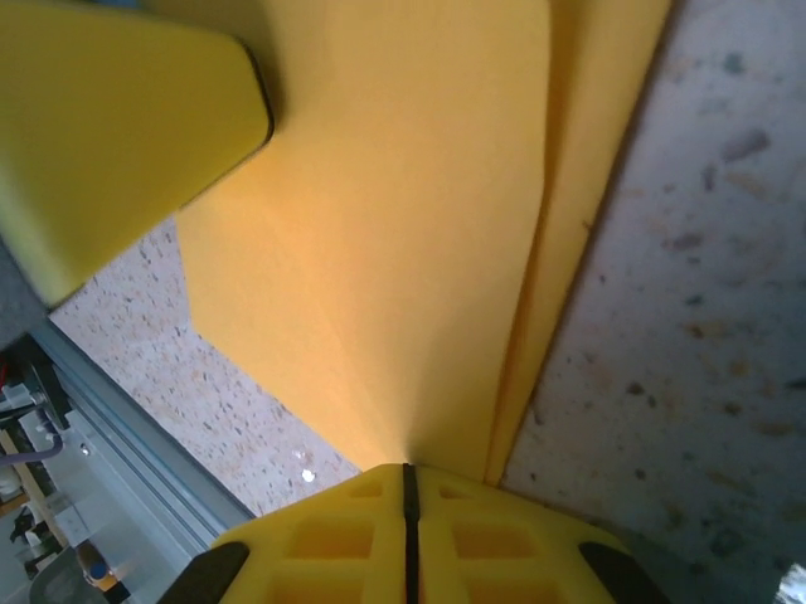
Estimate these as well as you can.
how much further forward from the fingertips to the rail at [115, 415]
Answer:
Close to 0.148 metres.
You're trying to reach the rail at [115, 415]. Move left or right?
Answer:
Left, I think.
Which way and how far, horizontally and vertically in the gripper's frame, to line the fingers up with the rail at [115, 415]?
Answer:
It's 0.163 metres to the left and 0.102 metres down in the gripper's frame.
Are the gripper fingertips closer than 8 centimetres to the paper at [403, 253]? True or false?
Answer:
True
